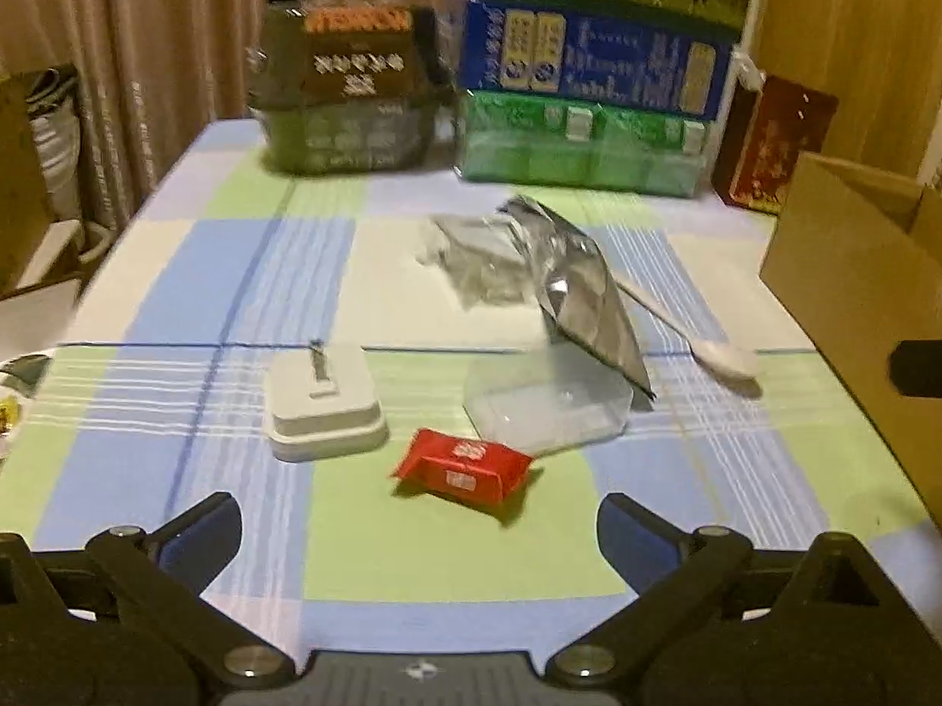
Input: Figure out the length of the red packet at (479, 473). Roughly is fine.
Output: Probably 2 inches.
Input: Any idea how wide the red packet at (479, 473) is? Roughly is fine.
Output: 1 inch, roughly.
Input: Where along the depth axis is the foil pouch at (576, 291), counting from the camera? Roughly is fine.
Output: 12 inches from the camera.
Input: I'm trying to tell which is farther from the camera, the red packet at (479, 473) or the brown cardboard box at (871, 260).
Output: Farther: the brown cardboard box
